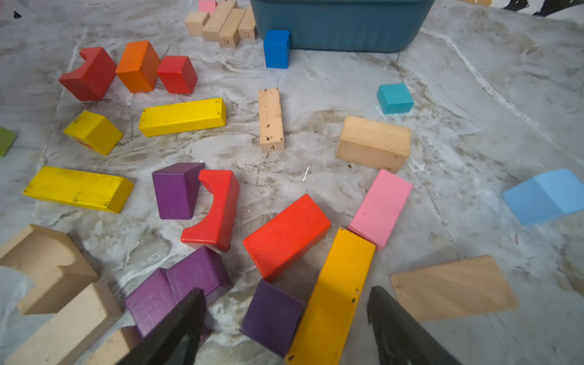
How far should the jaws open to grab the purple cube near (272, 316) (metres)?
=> 0.031 metres
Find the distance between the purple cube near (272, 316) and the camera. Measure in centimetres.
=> 12.4 centimetres
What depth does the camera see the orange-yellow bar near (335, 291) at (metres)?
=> 0.142 metres
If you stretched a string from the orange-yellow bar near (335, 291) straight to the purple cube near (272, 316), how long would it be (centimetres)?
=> 4.6 centimetres
